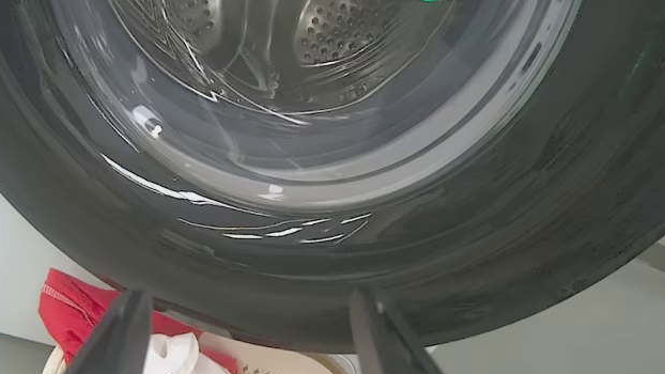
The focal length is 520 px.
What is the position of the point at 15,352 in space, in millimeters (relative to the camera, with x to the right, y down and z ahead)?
(-348, 180, 504)

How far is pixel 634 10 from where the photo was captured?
35.3cm

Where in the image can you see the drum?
(302,6)

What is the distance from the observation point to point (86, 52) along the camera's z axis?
382 millimetres

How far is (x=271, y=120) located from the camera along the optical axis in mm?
452

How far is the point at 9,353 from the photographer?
0.500 metres

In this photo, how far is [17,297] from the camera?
1.522ft

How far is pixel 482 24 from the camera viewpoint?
0.412 metres

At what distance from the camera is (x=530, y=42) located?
0.394 m

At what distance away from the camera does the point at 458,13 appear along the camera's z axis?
16.48 inches

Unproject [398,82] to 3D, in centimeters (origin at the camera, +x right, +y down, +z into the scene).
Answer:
(5.1, -8.3, 44.4)
